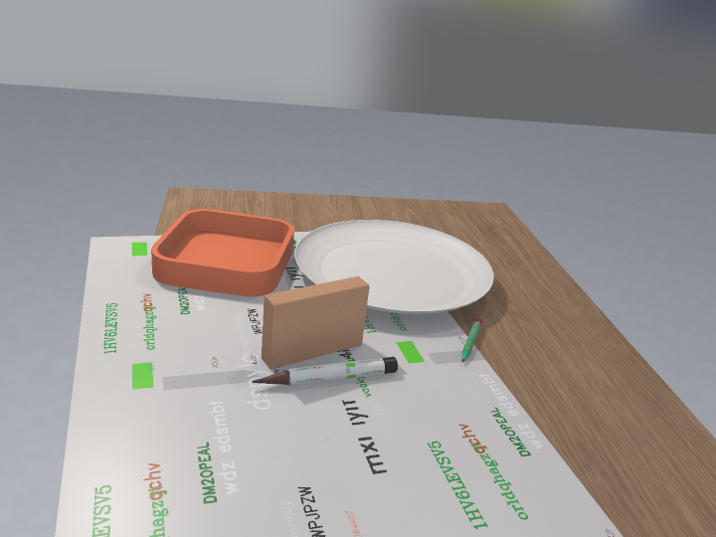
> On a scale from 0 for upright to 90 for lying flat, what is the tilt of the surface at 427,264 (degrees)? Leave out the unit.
90
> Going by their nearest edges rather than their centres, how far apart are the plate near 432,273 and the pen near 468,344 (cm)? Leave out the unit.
1.7
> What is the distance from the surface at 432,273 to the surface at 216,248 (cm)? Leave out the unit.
27.1
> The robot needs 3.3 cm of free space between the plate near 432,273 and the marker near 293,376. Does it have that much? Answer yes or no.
yes
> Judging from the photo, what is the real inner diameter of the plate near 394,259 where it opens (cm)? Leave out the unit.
23.9
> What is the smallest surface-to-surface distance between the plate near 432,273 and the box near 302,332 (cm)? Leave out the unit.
2.8
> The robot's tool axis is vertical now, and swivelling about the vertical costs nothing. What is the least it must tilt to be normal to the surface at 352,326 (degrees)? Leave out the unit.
90
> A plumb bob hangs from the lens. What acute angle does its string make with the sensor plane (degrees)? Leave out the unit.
27
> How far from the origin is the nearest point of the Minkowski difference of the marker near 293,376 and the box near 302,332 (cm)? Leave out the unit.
1.8
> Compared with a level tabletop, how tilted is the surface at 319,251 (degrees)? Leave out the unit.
21
